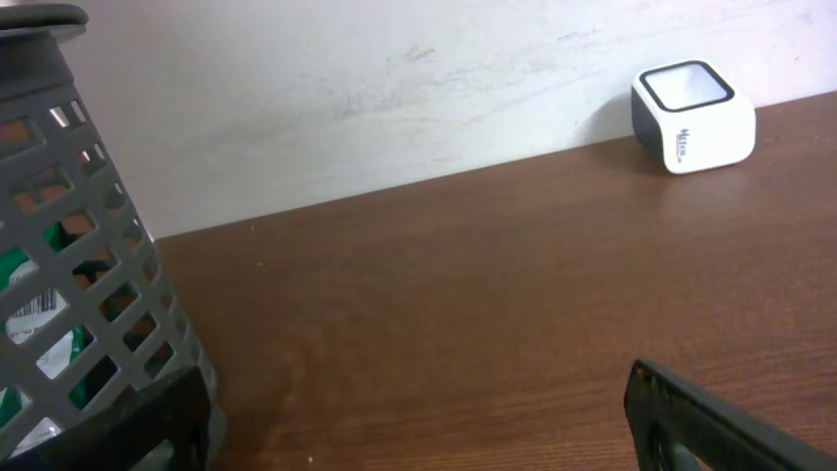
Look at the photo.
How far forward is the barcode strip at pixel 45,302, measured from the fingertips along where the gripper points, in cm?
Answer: around 9.3 cm
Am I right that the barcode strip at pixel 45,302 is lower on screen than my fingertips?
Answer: no
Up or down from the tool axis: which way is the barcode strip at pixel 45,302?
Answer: down
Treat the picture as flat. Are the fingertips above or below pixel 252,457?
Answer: above
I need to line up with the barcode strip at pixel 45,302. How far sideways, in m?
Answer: 0.176 m left
